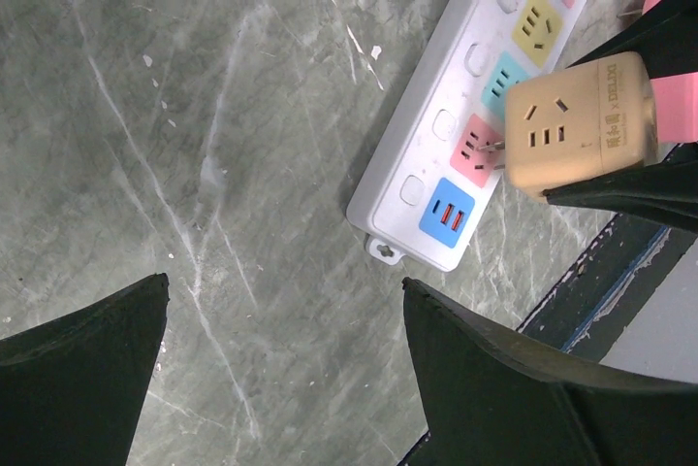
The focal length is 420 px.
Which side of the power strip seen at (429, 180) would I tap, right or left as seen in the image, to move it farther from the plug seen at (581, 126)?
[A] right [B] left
A

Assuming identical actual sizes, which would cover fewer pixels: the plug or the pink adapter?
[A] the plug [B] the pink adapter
B

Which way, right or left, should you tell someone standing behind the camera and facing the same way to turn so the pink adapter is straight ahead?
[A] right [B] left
A

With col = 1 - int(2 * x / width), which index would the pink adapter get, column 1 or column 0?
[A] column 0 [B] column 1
A

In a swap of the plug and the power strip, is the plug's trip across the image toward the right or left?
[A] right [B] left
B

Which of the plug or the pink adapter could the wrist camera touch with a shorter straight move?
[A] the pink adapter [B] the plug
B

